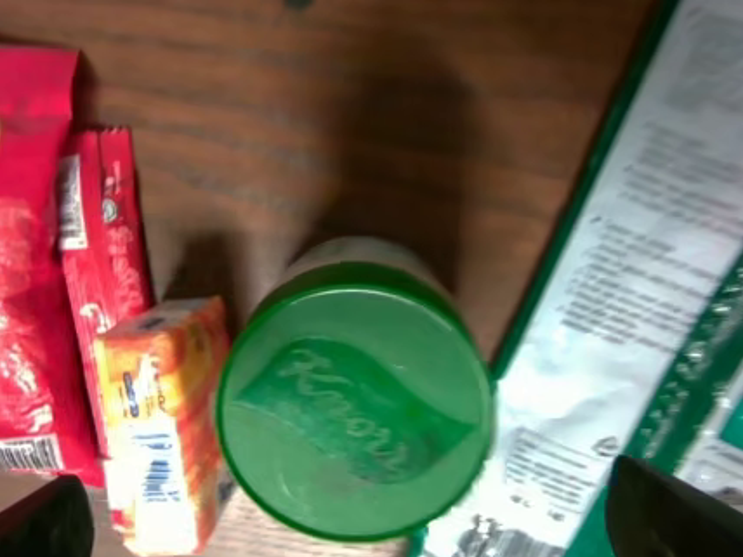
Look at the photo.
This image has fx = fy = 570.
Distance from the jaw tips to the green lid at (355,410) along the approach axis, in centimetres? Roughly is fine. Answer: Close to 4 cm.
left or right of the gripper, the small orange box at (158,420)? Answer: For the small orange box at (158,420), it's left.
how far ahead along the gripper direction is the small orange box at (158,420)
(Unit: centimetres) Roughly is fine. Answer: Approximately 7 cm.
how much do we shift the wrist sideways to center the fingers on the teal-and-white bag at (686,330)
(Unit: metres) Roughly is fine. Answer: Looks like 0.12 m to the right.
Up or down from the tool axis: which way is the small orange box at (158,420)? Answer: You'd move down.
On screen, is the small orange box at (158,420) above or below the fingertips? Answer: In the camera image, the small orange box at (158,420) is above the fingertips.
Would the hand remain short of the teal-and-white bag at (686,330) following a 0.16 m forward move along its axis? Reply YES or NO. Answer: NO
